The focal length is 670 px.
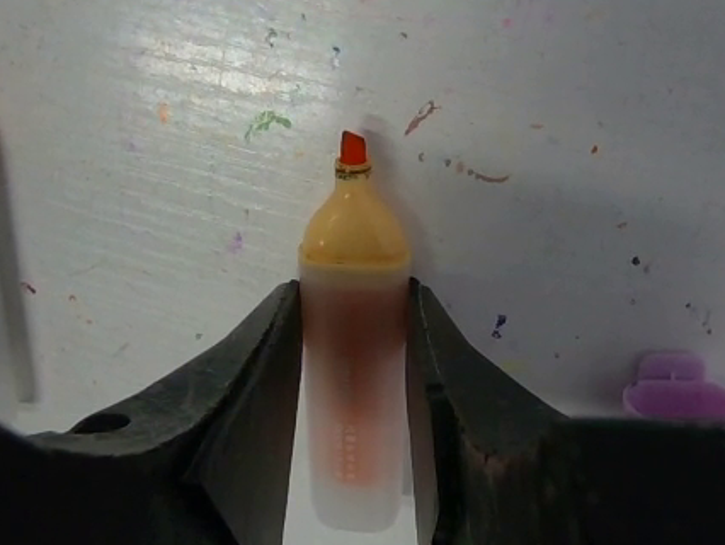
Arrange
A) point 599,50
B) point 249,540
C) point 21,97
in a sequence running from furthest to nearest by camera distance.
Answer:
point 21,97 > point 599,50 > point 249,540

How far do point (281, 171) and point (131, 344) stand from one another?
64 millimetres

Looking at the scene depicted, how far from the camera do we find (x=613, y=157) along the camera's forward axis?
13.1 centimetres

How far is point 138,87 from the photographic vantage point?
0.14m

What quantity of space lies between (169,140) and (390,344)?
0.214ft

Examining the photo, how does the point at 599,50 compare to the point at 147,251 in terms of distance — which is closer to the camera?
the point at 599,50

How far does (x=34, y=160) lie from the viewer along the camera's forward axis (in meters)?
0.15

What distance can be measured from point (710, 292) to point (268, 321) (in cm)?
9.4

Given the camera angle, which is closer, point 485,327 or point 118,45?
point 118,45

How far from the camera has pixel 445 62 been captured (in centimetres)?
12.7

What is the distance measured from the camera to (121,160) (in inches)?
5.79

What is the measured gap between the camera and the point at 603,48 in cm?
12.1

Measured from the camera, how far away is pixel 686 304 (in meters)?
0.14

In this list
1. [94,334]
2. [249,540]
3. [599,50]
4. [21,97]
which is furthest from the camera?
[94,334]

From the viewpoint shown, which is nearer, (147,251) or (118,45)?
(118,45)

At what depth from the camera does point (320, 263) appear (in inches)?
5.38

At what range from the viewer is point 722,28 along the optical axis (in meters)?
0.12

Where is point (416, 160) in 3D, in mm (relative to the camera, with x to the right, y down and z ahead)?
(11, -23, 137)

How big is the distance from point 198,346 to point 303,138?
6.2 cm

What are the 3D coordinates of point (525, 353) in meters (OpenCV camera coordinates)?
(0.038, 0.019, 0.156)

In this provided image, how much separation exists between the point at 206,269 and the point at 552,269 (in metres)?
0.08

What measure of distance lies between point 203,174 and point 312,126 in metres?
0.03

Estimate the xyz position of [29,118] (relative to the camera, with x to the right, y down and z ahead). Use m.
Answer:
(-0.073, -0.034, 0.145)
